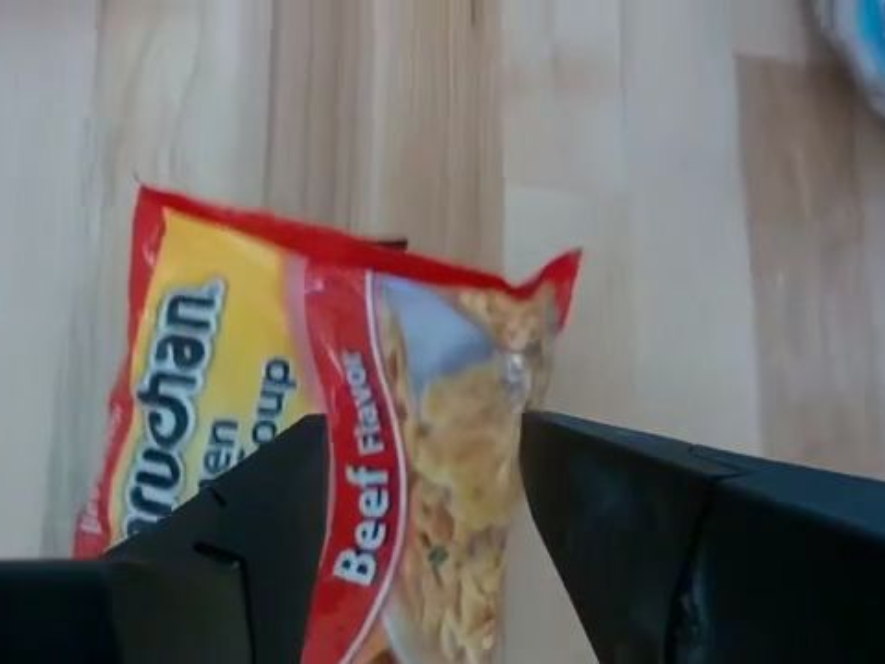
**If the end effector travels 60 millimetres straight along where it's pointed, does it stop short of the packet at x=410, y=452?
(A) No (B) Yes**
(A)

